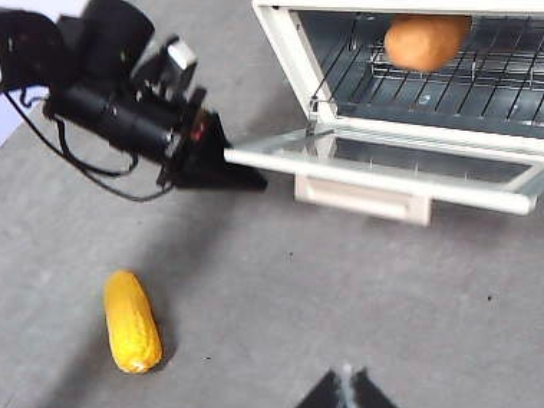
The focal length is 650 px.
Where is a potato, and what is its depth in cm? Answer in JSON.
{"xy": [425, 39], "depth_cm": 56.5}
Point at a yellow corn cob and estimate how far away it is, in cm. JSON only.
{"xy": [134, 322], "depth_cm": 64.3}
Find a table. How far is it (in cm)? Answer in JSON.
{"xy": [482, 335], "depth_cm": 56.6}
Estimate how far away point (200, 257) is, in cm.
71.7
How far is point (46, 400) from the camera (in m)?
0.666
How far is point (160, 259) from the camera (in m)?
0.734
